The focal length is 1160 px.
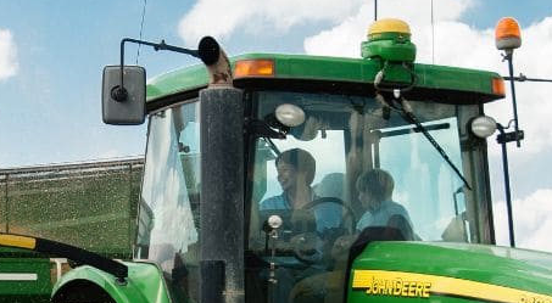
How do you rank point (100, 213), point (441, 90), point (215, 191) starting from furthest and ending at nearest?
1. point (100, 213)
2. point (441, 90)
3. point (215, 191)

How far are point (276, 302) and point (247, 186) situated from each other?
1.68ft

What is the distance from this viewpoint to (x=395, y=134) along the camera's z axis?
529 centimetres

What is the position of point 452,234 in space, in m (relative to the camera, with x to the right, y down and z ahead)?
(0.81, 0.38, 5.38)

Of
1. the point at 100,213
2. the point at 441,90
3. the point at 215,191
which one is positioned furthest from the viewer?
the point at 100,213

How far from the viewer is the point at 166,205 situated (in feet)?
18.4

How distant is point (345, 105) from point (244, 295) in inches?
40.2

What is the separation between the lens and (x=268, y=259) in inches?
193

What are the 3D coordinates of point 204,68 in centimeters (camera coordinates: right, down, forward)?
(-33, -38, 531)

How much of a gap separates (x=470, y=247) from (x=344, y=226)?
0.54m

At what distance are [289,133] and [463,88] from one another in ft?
3.07

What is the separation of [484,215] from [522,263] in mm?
813

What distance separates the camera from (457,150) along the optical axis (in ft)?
18.0

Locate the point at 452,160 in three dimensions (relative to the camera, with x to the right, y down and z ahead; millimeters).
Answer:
(820, 40, 5449)

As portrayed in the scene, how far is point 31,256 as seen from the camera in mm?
8150

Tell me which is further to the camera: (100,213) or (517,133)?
(100,213)

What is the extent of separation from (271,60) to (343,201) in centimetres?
69

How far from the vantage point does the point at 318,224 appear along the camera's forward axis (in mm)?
4991

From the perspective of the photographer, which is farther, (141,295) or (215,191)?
(141,295)

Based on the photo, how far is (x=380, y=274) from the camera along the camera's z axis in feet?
16.0

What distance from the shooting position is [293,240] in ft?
16.3

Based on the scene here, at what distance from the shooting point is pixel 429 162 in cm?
537
